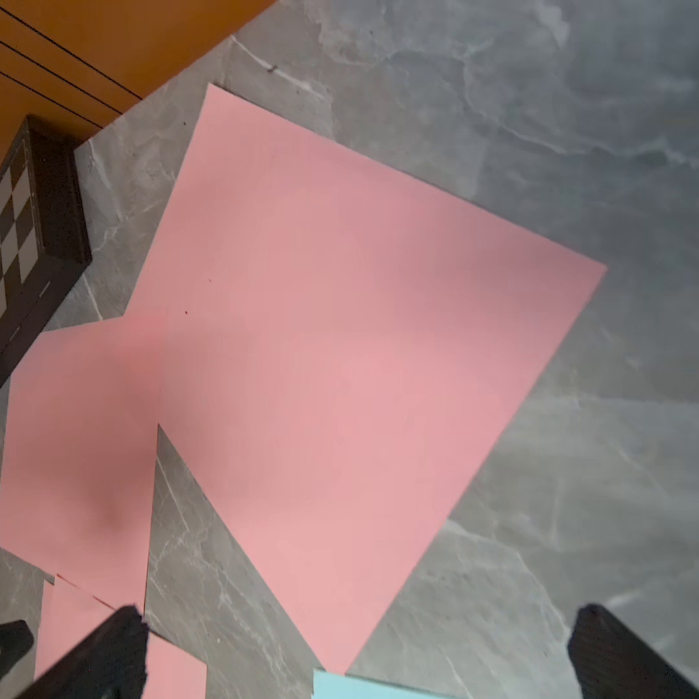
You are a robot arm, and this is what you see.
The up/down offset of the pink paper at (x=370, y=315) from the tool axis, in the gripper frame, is 0.016 m up.
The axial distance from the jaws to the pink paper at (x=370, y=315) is 0.150 m.
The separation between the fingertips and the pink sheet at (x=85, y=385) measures 0.384 m.
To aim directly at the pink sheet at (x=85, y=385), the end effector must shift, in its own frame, down.
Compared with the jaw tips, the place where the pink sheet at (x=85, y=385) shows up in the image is higher.
